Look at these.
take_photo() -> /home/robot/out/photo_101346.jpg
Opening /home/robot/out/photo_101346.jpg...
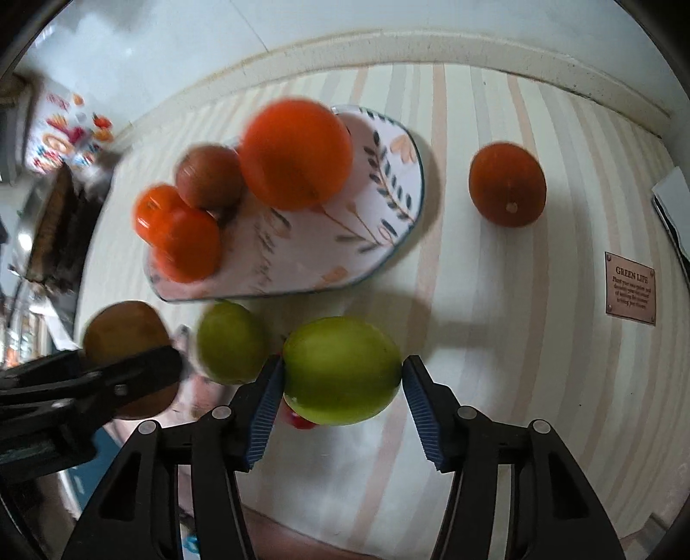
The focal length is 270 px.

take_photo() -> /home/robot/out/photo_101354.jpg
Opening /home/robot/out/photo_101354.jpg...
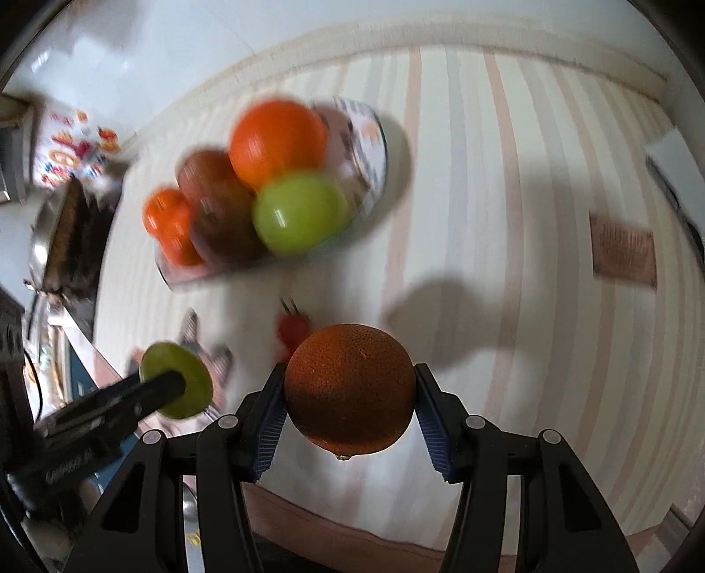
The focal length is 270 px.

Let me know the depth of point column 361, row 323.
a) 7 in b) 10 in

a

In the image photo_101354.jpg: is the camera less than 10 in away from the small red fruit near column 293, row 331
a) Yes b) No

a

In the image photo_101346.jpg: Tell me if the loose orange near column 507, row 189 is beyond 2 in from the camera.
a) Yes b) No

a

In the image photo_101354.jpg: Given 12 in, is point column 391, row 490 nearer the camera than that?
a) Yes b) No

a

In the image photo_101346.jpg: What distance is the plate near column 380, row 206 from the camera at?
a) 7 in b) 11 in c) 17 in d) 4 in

a

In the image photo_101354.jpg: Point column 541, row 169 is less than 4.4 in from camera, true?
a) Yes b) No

b

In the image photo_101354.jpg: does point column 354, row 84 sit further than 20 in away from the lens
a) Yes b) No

b

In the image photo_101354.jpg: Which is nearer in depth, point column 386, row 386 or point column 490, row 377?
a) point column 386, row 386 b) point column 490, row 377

a

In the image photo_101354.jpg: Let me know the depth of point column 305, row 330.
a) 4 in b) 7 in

b

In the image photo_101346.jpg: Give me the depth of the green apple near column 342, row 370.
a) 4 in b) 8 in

a

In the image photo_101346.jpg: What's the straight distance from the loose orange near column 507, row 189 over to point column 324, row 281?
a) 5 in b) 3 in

a

